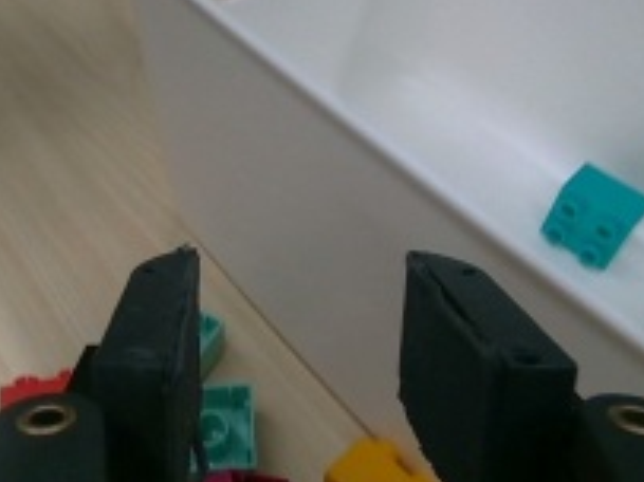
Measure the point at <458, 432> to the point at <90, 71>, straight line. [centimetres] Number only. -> 35.3
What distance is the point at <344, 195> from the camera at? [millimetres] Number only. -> 170
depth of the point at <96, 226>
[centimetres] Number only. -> 31.4
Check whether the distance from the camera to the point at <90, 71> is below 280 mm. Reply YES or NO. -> NO
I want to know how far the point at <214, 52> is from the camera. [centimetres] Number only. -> 18.3
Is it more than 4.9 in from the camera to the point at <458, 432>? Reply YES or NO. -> NO
